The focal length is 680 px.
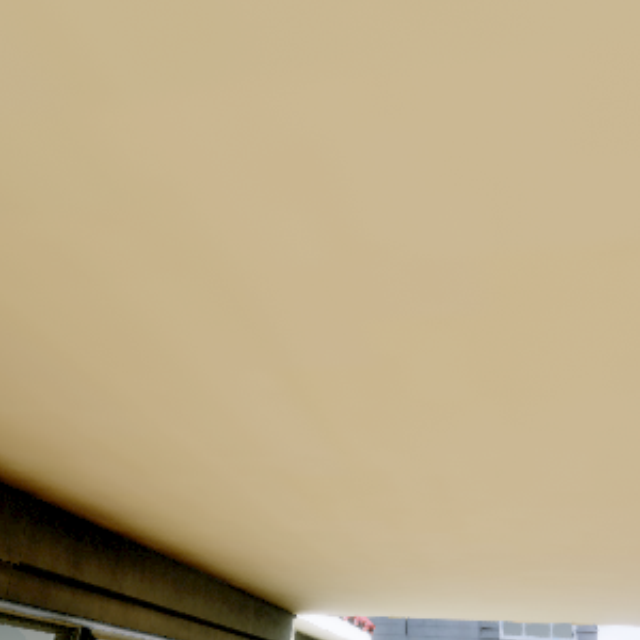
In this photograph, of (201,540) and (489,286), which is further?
(201,540)

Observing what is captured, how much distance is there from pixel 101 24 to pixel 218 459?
4.46ft

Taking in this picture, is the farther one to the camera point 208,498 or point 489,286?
point 208,498

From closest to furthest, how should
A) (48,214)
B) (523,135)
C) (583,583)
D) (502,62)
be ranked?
(502,62), (523,135), (48,214), (583,583)

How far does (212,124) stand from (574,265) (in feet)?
1.80

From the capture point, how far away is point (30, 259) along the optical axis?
3.77ft

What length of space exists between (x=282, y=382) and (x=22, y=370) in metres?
0.56

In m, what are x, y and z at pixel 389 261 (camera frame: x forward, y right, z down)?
(1.05, 0.11, -0.08)

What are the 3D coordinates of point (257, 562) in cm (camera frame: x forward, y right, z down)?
(320, -30, 117)

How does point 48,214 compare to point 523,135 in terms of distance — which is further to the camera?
point 48,214

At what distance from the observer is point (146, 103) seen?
84 cm

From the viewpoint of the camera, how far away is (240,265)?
3.61 feet

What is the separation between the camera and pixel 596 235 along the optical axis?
95cm

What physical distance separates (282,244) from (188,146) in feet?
0.69

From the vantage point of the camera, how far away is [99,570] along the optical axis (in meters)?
2.74

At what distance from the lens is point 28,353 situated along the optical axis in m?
1.45

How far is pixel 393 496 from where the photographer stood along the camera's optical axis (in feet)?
6.84

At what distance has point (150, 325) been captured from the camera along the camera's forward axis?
4.25 feet

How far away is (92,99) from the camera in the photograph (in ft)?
2.78

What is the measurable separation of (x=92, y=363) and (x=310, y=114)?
85 cm

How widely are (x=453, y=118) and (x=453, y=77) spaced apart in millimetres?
55

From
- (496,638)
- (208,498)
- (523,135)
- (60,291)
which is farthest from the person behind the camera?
(496,638)

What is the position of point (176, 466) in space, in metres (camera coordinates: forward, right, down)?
(2.01, -0.42, 0.44)
